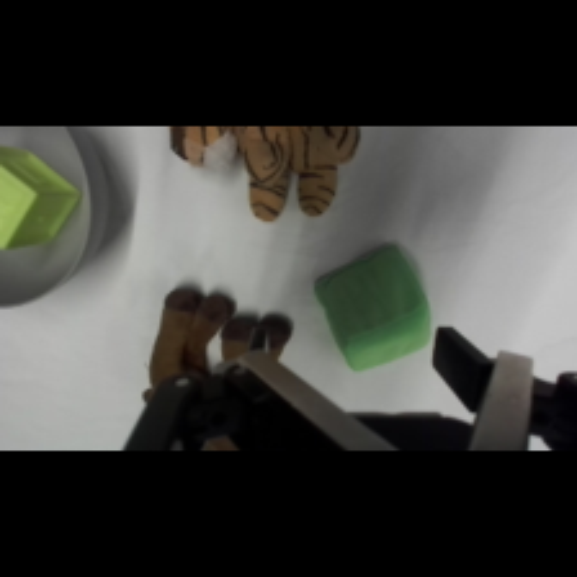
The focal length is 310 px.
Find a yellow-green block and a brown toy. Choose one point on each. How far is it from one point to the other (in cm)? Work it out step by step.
Yellow-green block: pixel (37, 202), depth ≈ 23.2 cm
Brown toy: pixel (271, 153), depth ≈ 19.2 cm
Gap across the image ≈ 17.8 cm
Depth gap = 23.2 − 19.2 = 4.0 cm
Straight-line distance = √(gap across the image² + depth gap²) = √(17.8² + 4.0²) = 18.2 cm
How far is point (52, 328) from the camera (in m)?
0.31
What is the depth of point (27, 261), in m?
0.28
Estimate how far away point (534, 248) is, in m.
0.27
